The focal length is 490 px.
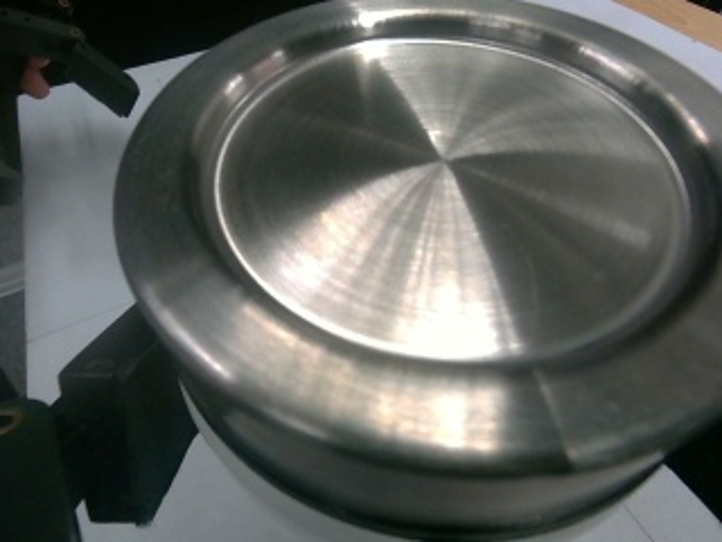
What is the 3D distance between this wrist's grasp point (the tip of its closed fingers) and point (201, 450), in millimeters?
133

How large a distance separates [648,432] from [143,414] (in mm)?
65

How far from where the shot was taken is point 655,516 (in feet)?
0.567

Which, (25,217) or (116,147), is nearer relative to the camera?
(25,217)

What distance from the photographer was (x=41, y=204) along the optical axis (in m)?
0.309

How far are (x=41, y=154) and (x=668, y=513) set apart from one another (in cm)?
41.1

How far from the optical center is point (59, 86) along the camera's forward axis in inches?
15.84

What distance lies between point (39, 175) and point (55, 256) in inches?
3.38

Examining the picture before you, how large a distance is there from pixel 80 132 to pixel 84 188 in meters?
0.072

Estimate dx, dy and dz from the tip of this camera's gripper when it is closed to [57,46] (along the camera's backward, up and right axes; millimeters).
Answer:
(-154, 129, -175)

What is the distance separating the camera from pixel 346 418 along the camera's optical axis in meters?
0.053

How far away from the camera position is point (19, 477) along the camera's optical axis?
0.177ft

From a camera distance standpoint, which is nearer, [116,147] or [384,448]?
[384,448]

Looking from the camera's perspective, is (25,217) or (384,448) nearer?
(384,448)

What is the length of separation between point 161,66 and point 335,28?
0.376 metres

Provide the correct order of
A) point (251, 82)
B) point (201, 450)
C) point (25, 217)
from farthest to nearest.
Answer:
point (25, 217) → point (201, 450) → point (251, 82)

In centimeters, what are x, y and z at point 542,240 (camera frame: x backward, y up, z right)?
(-7.1, 0.4, 2.6)

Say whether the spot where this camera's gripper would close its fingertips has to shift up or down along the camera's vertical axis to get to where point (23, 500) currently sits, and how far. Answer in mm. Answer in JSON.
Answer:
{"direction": "down", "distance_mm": 18}

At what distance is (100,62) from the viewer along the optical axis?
0.912ft

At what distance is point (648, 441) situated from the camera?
5.3 centimetres

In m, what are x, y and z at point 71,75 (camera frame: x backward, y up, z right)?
(-0.279, 0.111, -0.165)

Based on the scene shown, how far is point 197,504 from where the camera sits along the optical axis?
0.612 ft

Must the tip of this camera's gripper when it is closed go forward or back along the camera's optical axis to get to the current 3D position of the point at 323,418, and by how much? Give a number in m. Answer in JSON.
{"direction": "back", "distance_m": 0.059}

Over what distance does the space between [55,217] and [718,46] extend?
52.8 cm

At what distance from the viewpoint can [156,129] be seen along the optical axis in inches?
3.11

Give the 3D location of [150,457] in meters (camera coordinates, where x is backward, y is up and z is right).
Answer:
(-0.073, -0.028, -0.031)

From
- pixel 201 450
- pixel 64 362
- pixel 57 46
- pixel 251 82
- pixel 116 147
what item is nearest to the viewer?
pixel 251 82
